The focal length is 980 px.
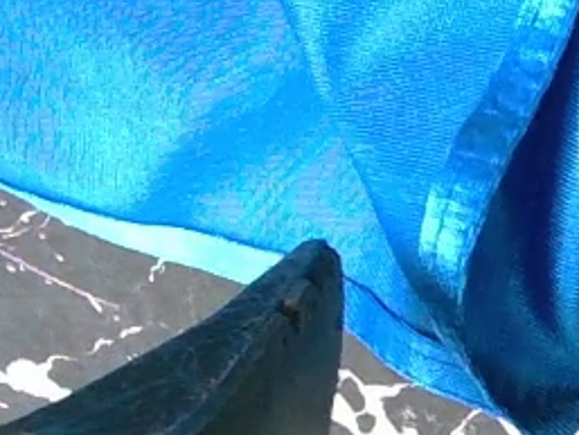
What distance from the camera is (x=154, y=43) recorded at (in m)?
0.189

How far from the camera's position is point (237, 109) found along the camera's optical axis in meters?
0.182

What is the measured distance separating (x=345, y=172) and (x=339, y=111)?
0.056 feet

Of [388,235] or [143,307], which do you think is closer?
[388,235]

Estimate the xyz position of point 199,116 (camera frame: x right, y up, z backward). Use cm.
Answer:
(-1.6, 1.9, -18.9)

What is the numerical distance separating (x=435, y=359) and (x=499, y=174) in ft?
0.124

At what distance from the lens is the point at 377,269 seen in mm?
170

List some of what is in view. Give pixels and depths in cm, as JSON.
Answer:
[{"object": "napkin", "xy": [221, 70], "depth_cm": 18.1}]

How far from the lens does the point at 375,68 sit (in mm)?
150

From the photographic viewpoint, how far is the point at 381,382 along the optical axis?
7.59 inches

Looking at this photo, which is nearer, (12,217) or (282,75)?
(282,75)

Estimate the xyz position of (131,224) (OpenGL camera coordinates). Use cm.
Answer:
(-3.1, -0.1, -21.1)

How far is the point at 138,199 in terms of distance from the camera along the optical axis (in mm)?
205

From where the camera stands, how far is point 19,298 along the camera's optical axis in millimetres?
260

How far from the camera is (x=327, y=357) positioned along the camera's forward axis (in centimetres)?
13.6

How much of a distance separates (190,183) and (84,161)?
0.027 metres

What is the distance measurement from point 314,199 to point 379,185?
0.026m
